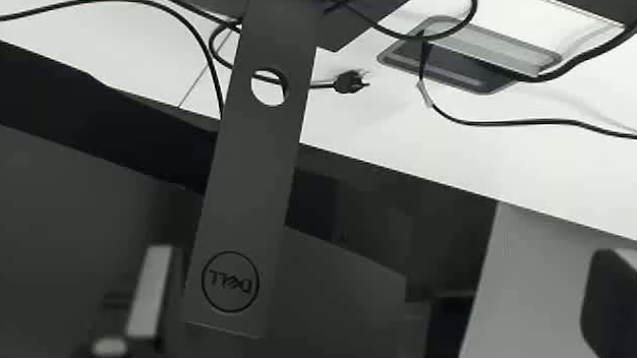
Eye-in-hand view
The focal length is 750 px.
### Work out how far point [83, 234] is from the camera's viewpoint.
68.8 cm.

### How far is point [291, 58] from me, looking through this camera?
74.4 cm.

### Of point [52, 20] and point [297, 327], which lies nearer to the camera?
Point [297, 327].

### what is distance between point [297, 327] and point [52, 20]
55.4 cm.

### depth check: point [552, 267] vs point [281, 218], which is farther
Point [552, 267].

